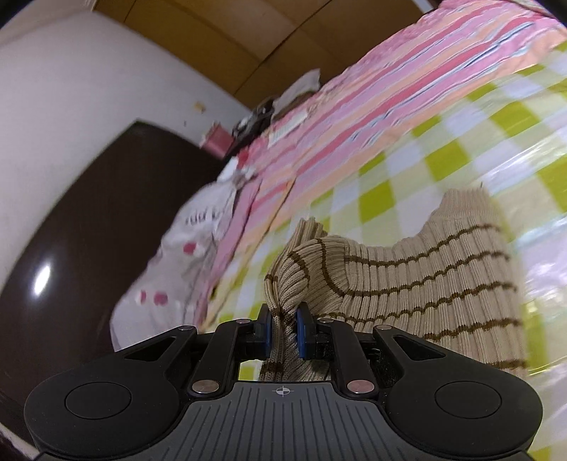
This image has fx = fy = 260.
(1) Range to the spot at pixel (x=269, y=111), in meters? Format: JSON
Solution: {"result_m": 1.411}
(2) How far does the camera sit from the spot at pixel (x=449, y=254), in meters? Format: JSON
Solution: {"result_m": 0.152}
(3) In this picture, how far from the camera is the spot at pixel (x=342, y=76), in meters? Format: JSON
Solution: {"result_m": 0.859}
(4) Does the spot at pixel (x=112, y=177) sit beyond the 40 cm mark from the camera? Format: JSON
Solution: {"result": true}
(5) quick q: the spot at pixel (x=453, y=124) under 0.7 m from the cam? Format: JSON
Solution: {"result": true}
